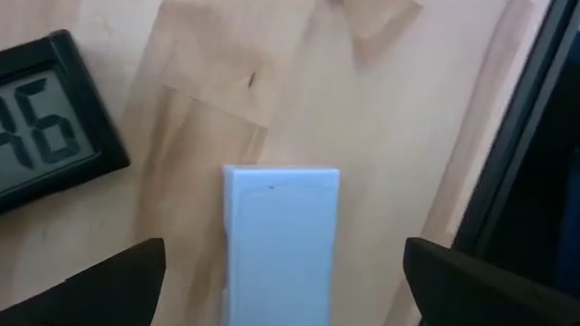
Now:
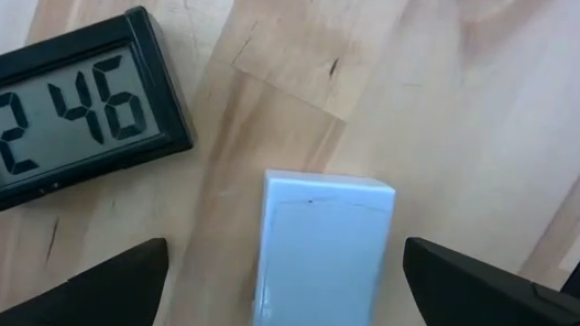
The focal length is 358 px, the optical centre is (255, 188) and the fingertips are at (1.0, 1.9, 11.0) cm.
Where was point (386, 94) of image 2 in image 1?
[299, 101]
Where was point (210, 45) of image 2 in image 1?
[134, 65]
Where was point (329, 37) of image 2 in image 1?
[245, 54]
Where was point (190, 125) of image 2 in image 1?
[124, 142]
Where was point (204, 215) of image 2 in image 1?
[144, 229]
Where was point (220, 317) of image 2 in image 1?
[173, 322]
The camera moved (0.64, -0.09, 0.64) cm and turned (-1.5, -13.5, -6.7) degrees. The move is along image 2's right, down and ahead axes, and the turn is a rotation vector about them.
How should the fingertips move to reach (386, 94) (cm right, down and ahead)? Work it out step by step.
In image 1: (299, 101)
Lens distortion: small
With the camera's turn undone = (299, 101) rotated by (1.5, 13.5, 6.7) degrees = (401, 96)
Shift in x = 401 − 386 = 15 px
Pixels from centre = 401 − 255 = 146 px
Depth = (focal length × move right − pixels from centre × move ahead) / shift = (358 × 0.64 − 146 × 0.64) / 15 = (229.12 − 93.44) / 15 = 135.68 / 15 = 9.0 cm
Right of the camera = (x − centre x) × depth / focal length = (386 − 255) × 9.0 / 358 = 3.3 cm
Down from the camera = (y − centre y) × depth / focal length = (94 − 188) × 9.0 / 358 = -2.4 cm
From the fingertips = (right, down, depth) − fingertips = (3.3, -2.4, 9.0) − (1.0, 1.9, 11.0) = (2.3, -4.3, -2.0) cm
Would closing now pinch that exact spot? no
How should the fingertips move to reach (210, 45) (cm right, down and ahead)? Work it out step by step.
In image 1: (134, 65)
Lens distortion: small
With the camera's turn undone = (134, 65) rotated by (1.5, 13.5, 6.7) degrees = (237, 52)
Shift in x = 237 − 210 = 27 px
Pixels from centre = 237 − 255 = -18 px
Depth = (focal length × move right − pixels from centre × move ahead) / shift = (358 × 0.64 − (-18) × 0.64) / 27 = (229.12 − (-11.52)) / 27 = 240.64 / 27 = 8.9 cm
Right of the camera = (x − centre x) × depth / focal length = (210 − 255) × 8.9 / 358 = -1.1 cm
Down from the camera = (y − centre y) × depth / focal length = (45 − 188) × 8.9 / 358 = -3.6 cm
From the fingertips = (right, down, depth) − fingertips = (-1.1, -3.6, 8.9) − (1.0, 1.9, 11.0) = (-2.1, -5.5, -2.1) cm
Would closing now pinch that exact spot? no
